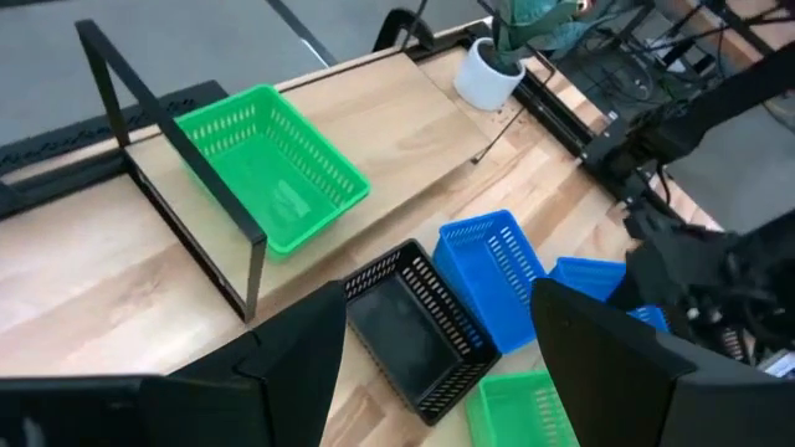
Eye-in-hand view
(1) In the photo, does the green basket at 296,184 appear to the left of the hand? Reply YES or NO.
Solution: YES
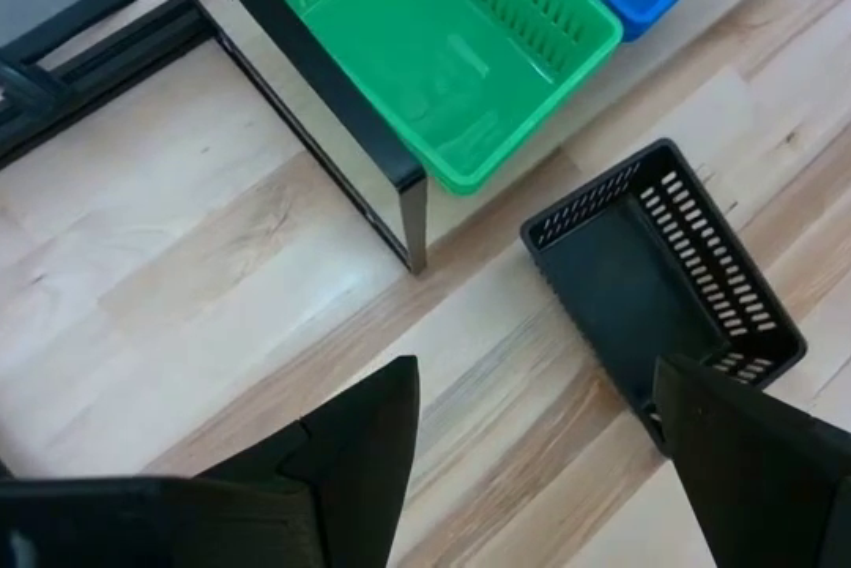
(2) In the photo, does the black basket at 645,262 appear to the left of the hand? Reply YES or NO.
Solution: NO
